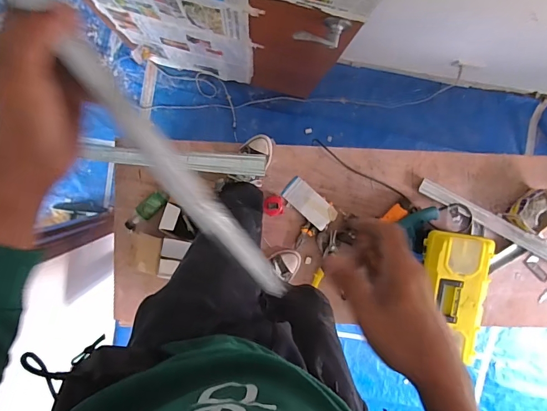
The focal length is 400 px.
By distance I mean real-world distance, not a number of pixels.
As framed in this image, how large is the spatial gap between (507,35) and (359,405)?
2.08 meters

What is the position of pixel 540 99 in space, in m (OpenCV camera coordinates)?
(1.307, -0.520, 1.954)

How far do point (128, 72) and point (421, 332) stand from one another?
1.85 m

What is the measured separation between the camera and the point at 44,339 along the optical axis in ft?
4.31

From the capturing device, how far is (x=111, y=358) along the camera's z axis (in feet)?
1.31

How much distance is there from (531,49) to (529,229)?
112.0 cm

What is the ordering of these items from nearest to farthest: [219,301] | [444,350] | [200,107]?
[444,350]
[219,301]
[200,107]

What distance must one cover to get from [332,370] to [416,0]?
2.18 metres

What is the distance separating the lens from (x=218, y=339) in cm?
51.8

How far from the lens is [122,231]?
1275 mm

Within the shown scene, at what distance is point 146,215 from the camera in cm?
124.7

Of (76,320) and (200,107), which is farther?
(200,107)

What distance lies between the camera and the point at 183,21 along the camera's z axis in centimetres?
122.5

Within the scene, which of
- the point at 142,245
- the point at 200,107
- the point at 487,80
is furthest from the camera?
the point at 487,80

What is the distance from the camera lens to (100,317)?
60.31 inches

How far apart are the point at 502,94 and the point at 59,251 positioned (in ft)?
7.06

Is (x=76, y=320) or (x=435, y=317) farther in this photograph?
(x=76, y=320)

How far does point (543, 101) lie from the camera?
1955 millimetres

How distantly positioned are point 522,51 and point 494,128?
38.4 centimetres

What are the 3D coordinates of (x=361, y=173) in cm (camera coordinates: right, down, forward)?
(29.0, -10.7, 131.1)

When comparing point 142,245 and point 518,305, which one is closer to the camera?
point 142,245

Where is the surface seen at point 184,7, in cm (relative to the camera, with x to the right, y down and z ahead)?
(-25.0, -55.5, 112.0)

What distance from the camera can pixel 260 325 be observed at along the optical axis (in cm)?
57.6
